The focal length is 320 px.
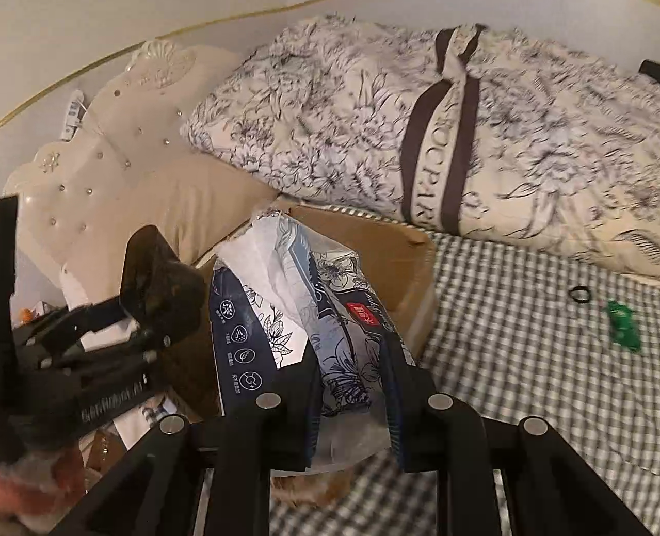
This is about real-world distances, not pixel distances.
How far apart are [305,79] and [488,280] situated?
2.197ft

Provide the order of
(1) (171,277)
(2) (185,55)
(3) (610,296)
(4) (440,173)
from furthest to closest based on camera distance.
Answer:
(2) (185,55) > (4) (440,173) > (3) (610,296) > (1) (171,277)

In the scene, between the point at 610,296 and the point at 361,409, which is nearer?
the point at 361,409

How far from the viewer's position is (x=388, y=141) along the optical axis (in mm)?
548

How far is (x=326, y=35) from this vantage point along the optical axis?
28.52 inches

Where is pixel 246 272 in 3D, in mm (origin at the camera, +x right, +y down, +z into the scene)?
(-36, 2, 134)

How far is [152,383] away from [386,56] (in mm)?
871

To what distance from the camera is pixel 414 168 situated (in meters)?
0.518

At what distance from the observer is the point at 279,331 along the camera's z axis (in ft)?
0.395

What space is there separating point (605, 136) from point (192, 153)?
94.8cm

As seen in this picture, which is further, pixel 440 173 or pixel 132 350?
pixel 440 173

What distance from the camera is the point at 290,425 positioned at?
0.072m

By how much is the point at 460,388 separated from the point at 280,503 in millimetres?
236

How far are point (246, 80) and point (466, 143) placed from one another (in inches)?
25.24

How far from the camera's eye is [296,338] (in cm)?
11.5

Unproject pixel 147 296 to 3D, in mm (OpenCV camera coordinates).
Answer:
(-116, 19, 178)

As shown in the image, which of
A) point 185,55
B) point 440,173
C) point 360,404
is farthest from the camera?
point 185,55

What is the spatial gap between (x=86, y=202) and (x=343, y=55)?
3.160ft

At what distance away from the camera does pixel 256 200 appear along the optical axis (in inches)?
28.17

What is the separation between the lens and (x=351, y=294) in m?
0.126

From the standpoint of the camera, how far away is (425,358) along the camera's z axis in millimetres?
368

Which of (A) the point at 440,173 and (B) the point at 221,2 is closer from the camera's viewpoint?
(A) the point at 440,173

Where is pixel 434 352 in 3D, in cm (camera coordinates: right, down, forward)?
(12.9, 10.6, 37.2)
